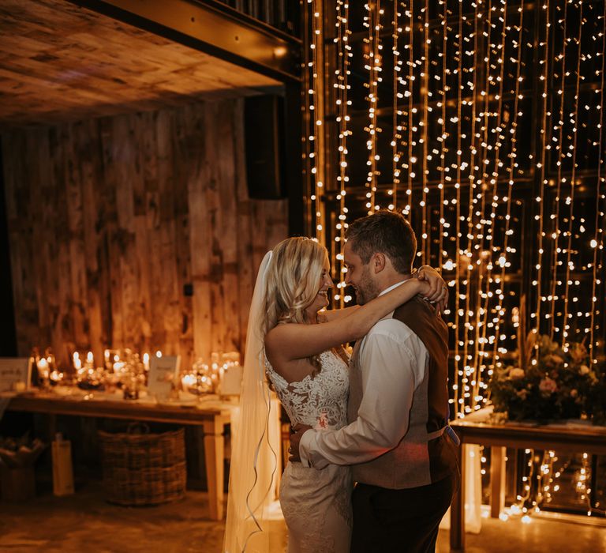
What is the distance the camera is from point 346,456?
6.69ft

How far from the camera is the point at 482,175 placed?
4297 millimetres

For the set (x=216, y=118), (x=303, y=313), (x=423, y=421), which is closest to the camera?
(x=423, y=421)

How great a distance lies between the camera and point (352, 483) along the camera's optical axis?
243cm

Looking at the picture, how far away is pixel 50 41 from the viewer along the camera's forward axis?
3590mm

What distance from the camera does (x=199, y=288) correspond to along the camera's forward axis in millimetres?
5199

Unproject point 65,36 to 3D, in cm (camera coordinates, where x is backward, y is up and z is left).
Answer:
(-353, 119, 118)

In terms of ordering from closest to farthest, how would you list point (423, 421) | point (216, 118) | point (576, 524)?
point (423, 421), point (576, 524), point (216, 118)

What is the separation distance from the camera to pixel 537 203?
4203mm

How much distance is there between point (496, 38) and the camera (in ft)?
14.1

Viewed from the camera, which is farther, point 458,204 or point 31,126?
point 31,126

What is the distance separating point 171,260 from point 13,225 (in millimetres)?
1591

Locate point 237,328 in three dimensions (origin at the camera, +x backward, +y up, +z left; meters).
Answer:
(-5.06, -0.37, 0.47)

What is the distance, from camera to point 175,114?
5211mm

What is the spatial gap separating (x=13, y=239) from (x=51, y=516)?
2.42 metres

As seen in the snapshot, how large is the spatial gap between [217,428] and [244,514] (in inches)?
57.5

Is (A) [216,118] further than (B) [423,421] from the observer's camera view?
Yes

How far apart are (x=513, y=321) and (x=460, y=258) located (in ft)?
1.63

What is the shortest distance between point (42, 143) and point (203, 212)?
161cm

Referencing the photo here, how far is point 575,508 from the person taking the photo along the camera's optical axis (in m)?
4.28

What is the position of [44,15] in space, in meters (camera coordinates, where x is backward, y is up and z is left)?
(-3.24, 1.19, 1.18)

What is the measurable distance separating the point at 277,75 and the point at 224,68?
0.37 metres

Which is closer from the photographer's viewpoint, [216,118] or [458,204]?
[458,204]
